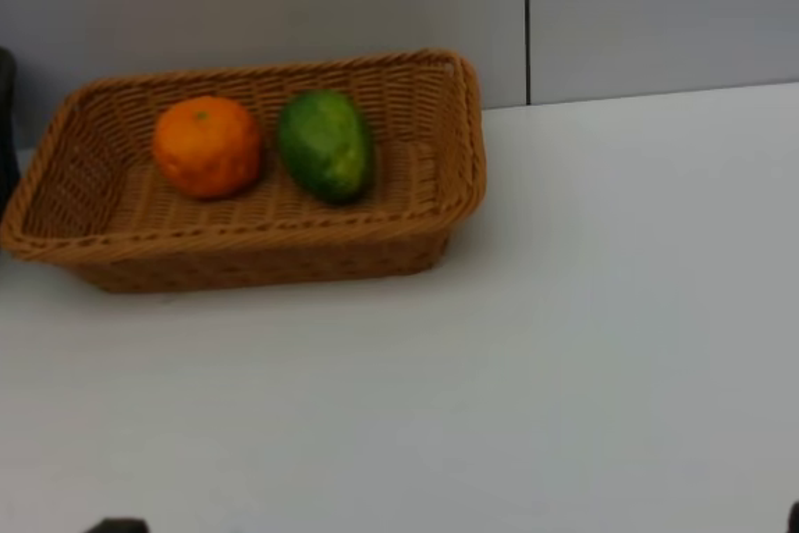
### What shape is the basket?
Rectangular, with rounded corners

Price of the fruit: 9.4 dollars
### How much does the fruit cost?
9.4 dollars

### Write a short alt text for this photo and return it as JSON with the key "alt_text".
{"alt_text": "A brown wicker basket holding an orange fruit and a green fruit on a white surface"}

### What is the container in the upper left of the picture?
It is a brown woven basket.

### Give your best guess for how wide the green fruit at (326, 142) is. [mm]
63 mm

